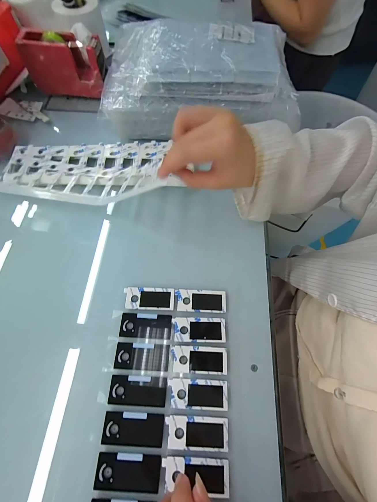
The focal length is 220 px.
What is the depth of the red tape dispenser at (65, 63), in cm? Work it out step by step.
Edges: (20, 56), (104, 56)
True span: about 15.0 cm
Span in the image = 104 - 20 = 84 px
Distance from the camera = focal length * true span / span in the image = 220 * 15.0 / 84 = 39.3 cm
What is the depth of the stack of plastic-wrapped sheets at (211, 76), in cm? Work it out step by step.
Edges: (101, 93), (296, 93)
True span: about 32.2 cm
Span in the image = 296 - 101 = 195 px
Distance from the camera = focal length * true span / span in the image = 220 * 32.2 / 195 = 36.3 cm
